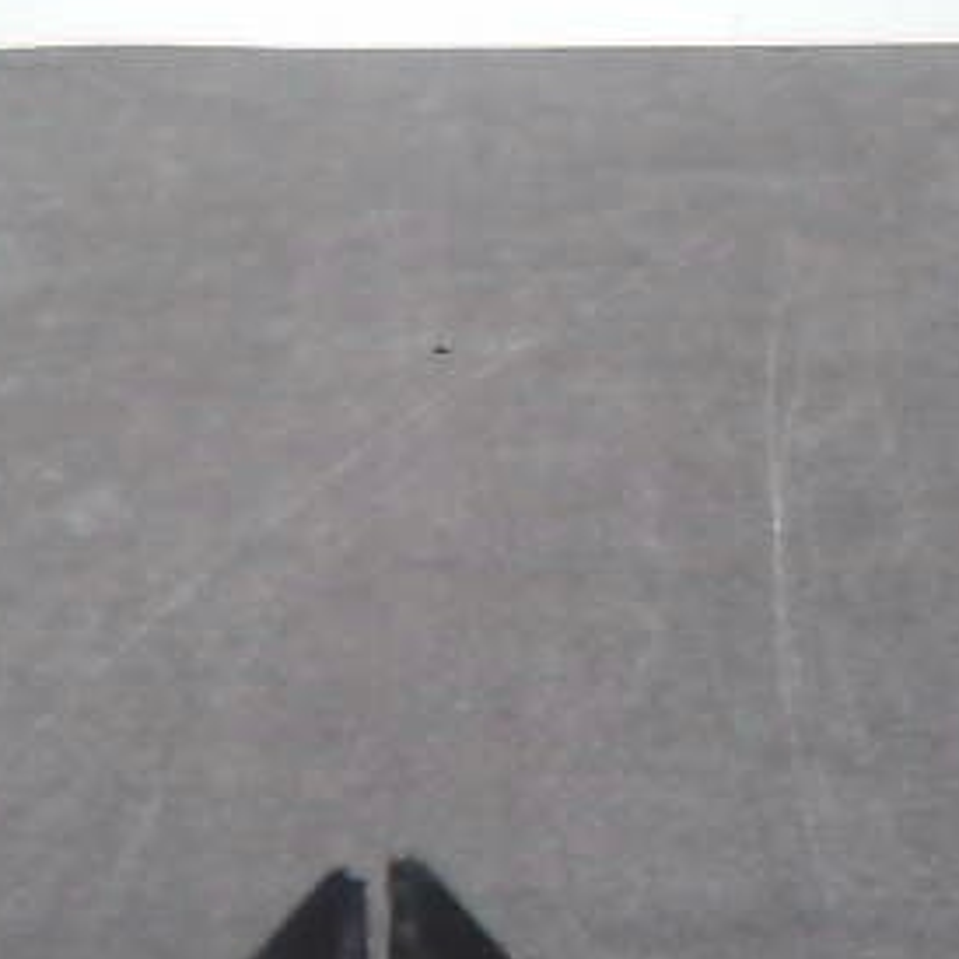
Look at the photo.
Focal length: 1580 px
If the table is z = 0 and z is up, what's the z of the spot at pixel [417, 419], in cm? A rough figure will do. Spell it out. Zero centimetres
